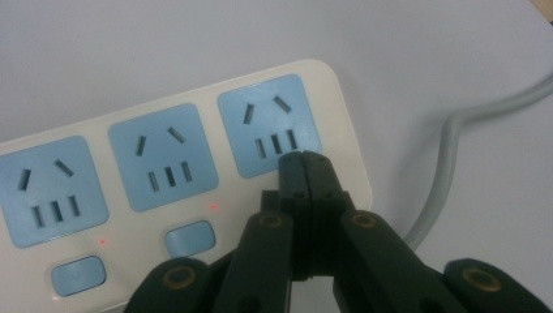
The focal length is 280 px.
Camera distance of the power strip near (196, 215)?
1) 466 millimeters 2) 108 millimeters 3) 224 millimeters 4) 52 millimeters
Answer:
2) 108 millimeters
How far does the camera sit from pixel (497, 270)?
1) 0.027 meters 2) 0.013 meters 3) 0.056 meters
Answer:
3) 0.056 meters
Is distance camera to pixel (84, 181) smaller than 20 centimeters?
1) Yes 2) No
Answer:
1) Yes
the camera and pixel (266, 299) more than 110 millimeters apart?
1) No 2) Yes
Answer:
1) No
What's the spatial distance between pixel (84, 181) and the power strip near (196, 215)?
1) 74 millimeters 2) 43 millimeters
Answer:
2) 43 millimeters
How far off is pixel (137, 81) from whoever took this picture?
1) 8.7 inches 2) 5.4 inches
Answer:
2) 5.4 inches
